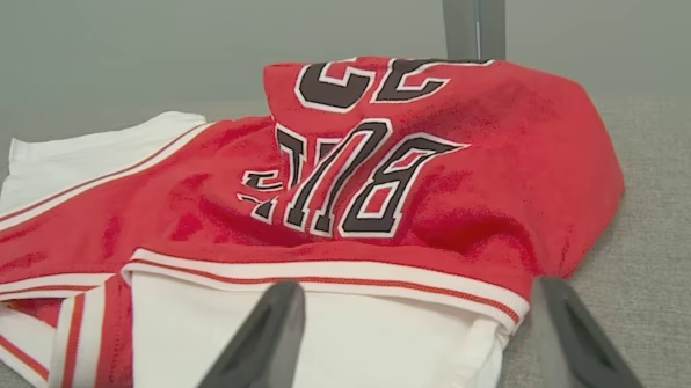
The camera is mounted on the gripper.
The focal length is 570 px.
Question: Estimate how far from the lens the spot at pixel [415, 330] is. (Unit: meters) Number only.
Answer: 0.198

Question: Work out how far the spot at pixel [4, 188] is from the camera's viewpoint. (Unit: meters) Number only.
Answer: 0.396

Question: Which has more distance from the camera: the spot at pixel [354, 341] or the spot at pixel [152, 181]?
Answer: spot at pixel [152, 181]

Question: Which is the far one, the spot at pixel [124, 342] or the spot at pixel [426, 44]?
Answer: spot at pixel [426, 44]

